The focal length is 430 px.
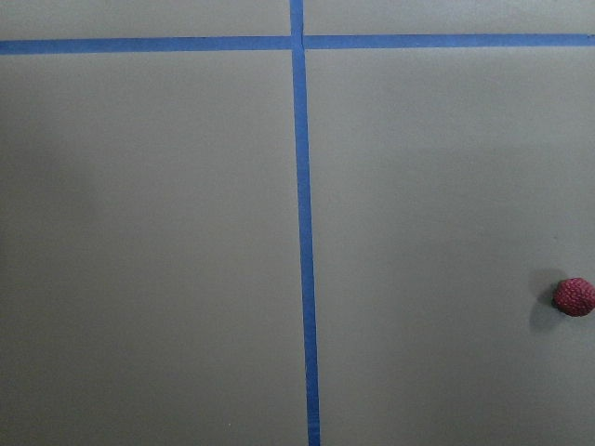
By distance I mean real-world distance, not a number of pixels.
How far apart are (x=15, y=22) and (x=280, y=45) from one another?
0.188m

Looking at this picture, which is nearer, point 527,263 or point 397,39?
point 397,39

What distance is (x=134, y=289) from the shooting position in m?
0.327

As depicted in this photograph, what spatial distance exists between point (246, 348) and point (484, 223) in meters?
0.214

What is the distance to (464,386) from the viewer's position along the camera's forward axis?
0.358 metres

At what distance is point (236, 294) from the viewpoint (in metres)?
0.334

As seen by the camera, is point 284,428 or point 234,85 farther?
point 284,428

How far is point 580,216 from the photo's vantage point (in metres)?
0.354

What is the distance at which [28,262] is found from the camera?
31.9 centimetres

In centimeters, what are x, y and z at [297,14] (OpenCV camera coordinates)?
(0.0, -15.6, 32.0)

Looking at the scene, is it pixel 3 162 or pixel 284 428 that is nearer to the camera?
pixel 3 162

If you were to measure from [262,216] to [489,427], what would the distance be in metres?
0.261

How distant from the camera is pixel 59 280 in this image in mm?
322

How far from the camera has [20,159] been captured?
31.2cm

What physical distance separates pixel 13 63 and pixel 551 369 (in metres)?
0.483

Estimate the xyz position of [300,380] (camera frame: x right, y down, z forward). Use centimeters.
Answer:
(0.2, 12.4, 34.5)

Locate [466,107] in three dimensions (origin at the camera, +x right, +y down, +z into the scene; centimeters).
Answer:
(13.1, -9.2, 33.7)

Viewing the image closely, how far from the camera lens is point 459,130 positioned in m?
0.339

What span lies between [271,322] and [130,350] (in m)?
0.109

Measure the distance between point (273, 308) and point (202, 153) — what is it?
0.131m

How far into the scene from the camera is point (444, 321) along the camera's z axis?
35.1 centimetres
